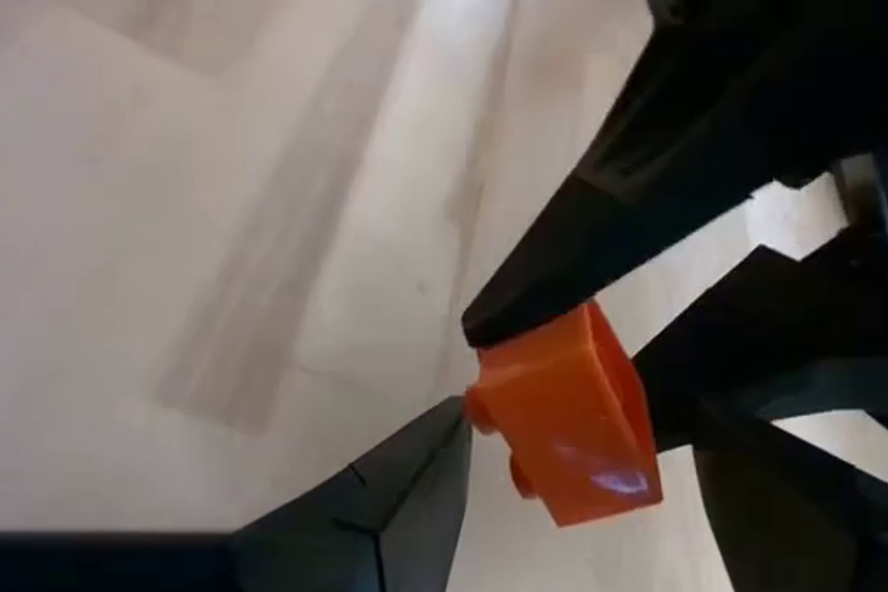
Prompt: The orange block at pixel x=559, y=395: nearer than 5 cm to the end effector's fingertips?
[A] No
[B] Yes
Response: B

